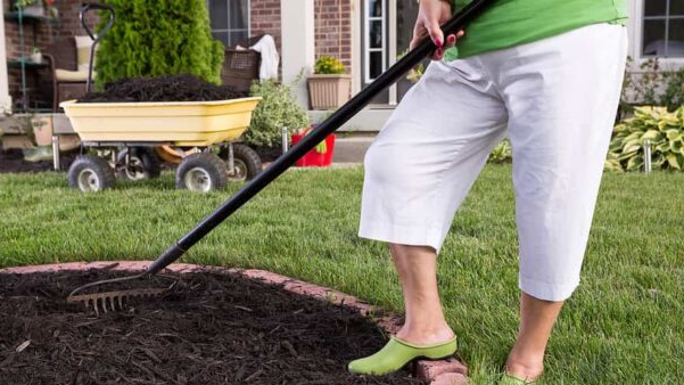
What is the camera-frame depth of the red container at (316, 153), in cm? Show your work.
Edges: (292, 139), (335, 139)
Real span across the line of sight ≈ 33.8 cm
Apparent span = 335 - 292 = 43 px
Focal length ≈ 890 px
Distance = focal length · real span / apparent span = 890 · 33.8 / 43 = 699.6 cm
